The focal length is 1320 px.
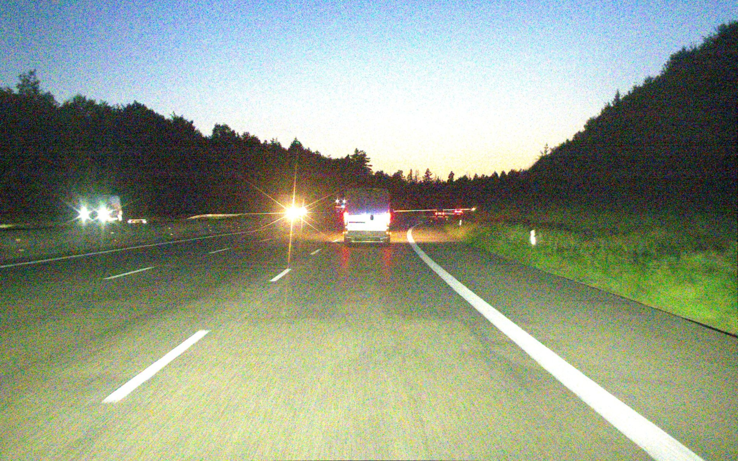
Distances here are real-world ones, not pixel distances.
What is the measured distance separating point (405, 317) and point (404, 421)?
9558mm

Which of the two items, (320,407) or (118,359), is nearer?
(320,407)

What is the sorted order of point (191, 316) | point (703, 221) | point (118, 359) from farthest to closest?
point (703, 221)
point (191, 316)
point (118, 359)

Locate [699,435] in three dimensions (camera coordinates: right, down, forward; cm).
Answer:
(235, 147, 928)

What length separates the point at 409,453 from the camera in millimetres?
8481

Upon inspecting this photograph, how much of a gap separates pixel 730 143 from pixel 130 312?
107 feet

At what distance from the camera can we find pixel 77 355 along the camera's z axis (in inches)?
547

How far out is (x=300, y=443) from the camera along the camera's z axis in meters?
8.87

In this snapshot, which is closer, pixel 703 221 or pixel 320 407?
pixel 320 407

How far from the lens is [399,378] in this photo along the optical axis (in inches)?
481

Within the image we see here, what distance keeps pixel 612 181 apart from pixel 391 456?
5896cm

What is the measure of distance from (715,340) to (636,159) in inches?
2194

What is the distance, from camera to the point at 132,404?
1048 centimetres

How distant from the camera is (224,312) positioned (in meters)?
19.9

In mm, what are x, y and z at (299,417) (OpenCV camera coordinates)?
(-504, 1431, 9905)

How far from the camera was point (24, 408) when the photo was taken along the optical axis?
10.2 meters

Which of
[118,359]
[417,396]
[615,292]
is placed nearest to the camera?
[417,396]

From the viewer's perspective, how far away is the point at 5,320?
17890mm

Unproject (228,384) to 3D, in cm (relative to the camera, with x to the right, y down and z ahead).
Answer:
(-123, 141, 1175)

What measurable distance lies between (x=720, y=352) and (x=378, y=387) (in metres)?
5.01

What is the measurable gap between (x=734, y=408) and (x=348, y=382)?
3.41 meters

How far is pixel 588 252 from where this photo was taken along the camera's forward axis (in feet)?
118

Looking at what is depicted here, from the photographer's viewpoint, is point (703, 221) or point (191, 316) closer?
point (191, 316)
